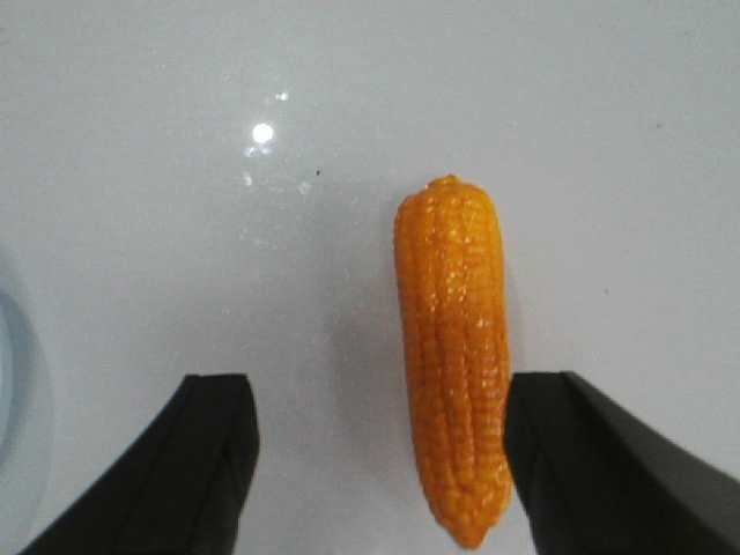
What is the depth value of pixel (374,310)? Approximately 10.1 inches
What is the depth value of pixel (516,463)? Approximately 4.2 inches
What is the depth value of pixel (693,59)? Approximately 11.0 inches
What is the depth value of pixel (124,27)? Approximately 12.0 inches
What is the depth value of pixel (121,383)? Approximately 10.0 inches
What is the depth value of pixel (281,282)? Approximately 10.3 inches
